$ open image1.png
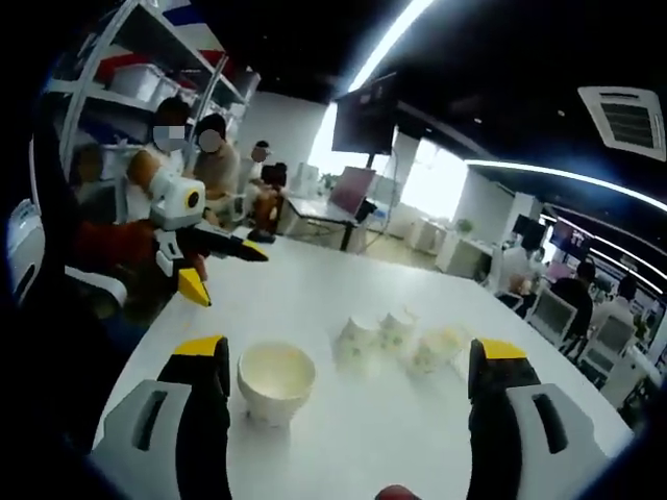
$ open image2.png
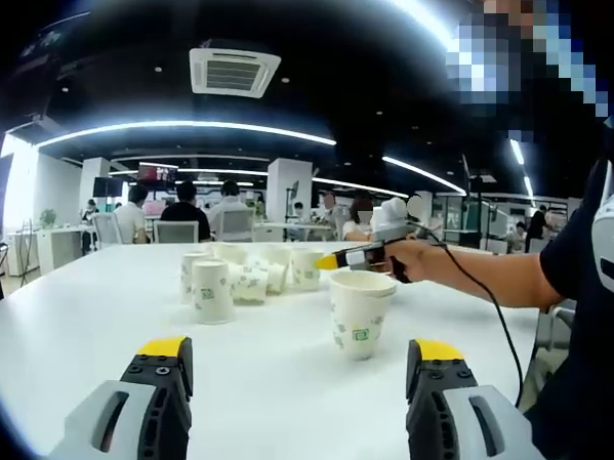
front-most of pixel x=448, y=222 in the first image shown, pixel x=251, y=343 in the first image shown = Pixel x=251, y=343 in the first image shown.
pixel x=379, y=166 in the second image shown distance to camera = 201.0 in.
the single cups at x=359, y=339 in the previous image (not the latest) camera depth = 12.4 in.
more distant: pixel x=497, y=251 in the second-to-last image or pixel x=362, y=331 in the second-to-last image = Pixel x=497, y=251 in the second-to-last image.
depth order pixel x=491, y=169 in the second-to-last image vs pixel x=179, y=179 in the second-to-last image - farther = Pixel x=491, y=169 in the second-to-last image.
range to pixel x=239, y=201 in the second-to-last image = 67.8 in.
